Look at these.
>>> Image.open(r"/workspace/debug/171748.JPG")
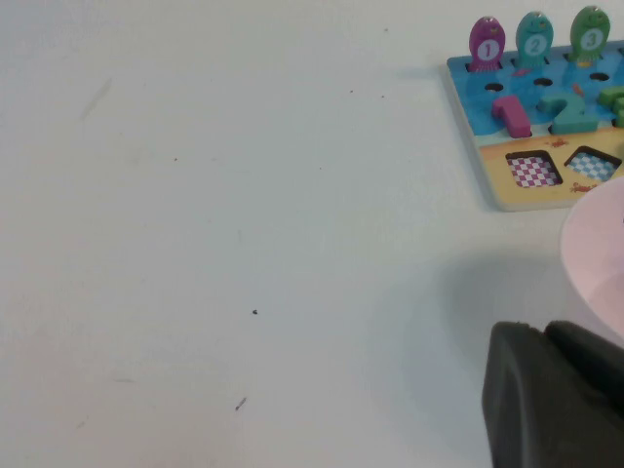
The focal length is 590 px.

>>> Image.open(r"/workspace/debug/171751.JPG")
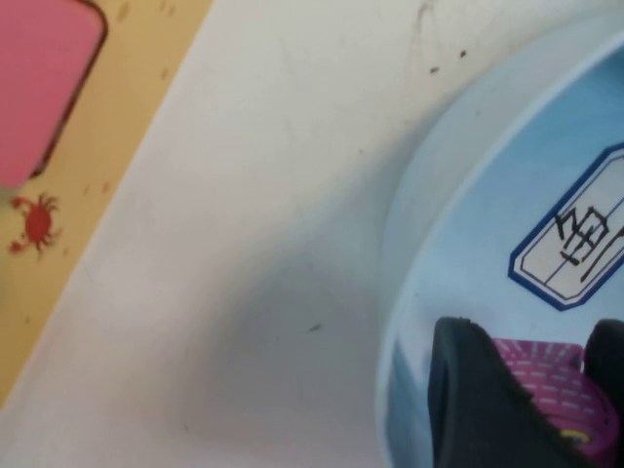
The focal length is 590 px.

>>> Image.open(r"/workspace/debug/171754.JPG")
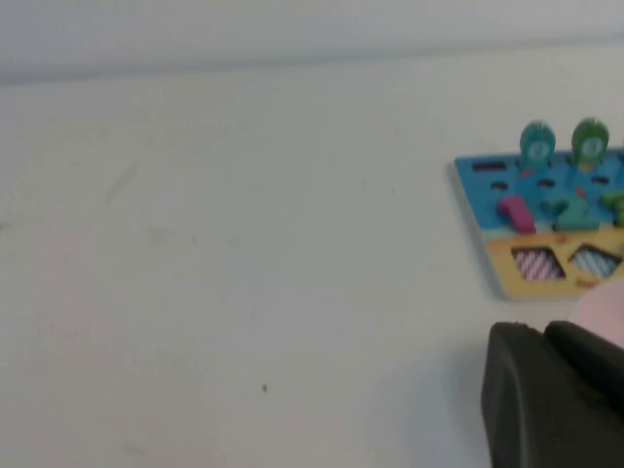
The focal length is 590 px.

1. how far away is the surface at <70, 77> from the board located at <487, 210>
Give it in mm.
about 546 mm
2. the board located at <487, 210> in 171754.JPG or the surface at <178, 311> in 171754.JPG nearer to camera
the surface at <178, 311> in 171754.JPG
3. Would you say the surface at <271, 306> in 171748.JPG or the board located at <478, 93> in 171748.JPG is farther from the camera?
the board located at <478, 93> in 171748.JPG
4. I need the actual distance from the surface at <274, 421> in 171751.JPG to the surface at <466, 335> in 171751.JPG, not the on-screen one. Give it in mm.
about 70 mm
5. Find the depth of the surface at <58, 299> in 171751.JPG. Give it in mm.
about 135 mm
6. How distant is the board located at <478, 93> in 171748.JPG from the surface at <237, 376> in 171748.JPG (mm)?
about 265 mm
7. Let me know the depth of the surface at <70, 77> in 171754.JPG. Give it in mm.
about 720 mm
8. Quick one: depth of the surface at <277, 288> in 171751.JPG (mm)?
about 139 mm
